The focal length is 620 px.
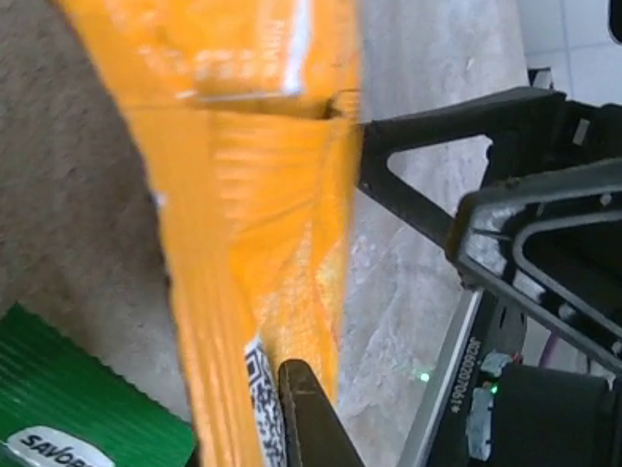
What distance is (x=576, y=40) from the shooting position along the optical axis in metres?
0.514

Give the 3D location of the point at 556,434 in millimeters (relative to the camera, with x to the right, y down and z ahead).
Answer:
(118, 96, 315)

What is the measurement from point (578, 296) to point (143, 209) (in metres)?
0.100

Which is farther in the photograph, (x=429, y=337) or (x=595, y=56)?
(x=595, y=56)

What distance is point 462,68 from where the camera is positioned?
33.8cm

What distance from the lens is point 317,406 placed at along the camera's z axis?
0.078 metres

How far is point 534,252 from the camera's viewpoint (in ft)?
0.460

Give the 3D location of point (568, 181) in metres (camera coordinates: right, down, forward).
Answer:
(0.054, -0.011, 0.133)

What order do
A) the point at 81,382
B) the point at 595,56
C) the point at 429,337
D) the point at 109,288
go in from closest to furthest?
the point at 81,382 < the point at 109,288 < the point at 429,337 < the point at 595,56

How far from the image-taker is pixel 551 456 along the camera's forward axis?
315mm

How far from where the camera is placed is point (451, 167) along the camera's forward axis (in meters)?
0.327

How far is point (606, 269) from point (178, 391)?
11.1 centimetres

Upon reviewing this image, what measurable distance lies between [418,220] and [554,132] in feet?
0.173

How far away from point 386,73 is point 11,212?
0.585ft

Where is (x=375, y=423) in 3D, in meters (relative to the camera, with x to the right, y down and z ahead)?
(0.007, 0.022, 0.074)

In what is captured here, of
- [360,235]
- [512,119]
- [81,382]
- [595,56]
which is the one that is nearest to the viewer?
[81,382]

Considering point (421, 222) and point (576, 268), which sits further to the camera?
point (421, 222)

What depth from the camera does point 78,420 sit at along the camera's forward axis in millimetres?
113

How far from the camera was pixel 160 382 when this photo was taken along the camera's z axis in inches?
5.98

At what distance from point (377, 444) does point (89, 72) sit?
0.098m

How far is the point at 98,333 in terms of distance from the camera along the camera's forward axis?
0.441ft

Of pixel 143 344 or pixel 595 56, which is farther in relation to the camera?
pixel 595 56
